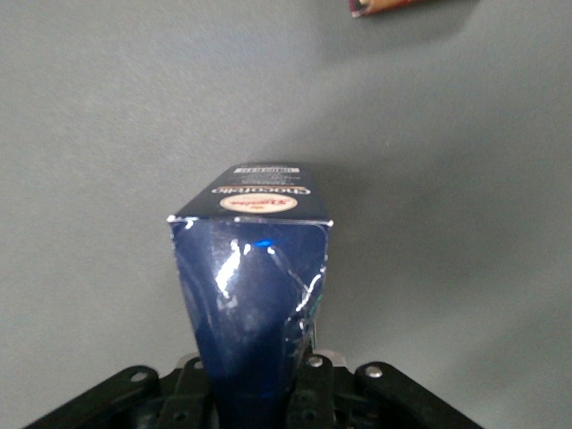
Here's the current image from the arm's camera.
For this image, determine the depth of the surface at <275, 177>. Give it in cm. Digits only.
13.9

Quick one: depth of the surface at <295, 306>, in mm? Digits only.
86

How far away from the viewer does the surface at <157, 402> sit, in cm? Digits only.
10.5

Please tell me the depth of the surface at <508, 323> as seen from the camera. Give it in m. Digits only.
0.267

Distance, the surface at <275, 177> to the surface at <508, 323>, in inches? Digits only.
9.4

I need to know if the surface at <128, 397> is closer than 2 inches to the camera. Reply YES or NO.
NO.

